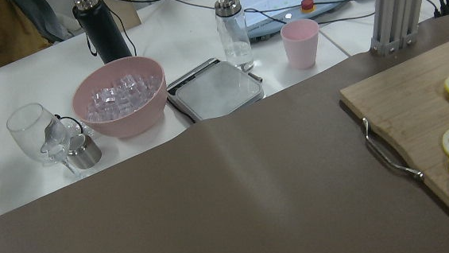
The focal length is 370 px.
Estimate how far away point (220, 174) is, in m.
0.52
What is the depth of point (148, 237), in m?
0.49
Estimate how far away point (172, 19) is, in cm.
104.6
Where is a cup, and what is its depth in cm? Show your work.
Location: (299, 33)
Endpoints: (299, 19), (299, 68)
Apparent size = 68 - 19 = 49 px
Real size ≈ 9.9 cm
Depth = focal length * real size / apparent size = 370 * 9.9 / 49 = 74.8 cm
